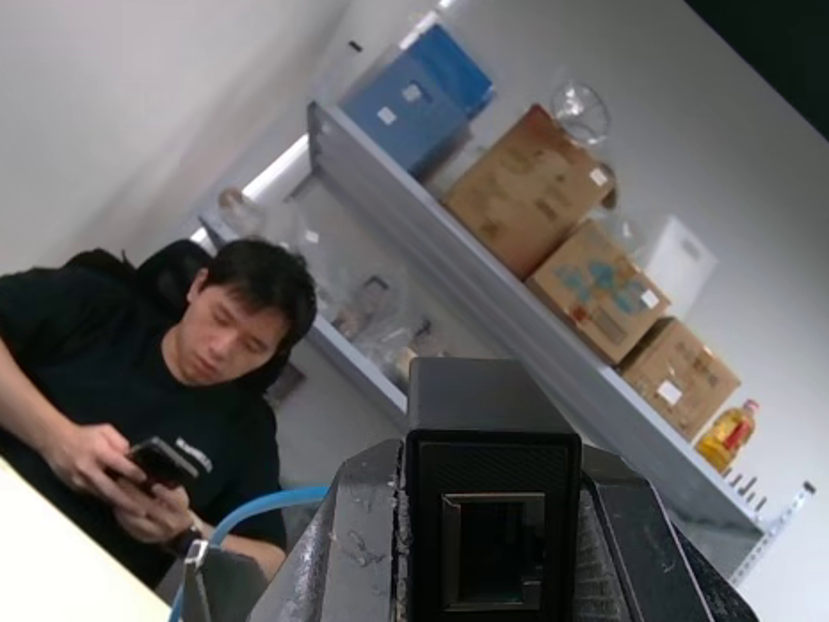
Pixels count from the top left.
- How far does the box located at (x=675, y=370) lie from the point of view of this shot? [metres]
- 1.614 m
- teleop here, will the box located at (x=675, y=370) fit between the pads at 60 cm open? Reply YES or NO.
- YES
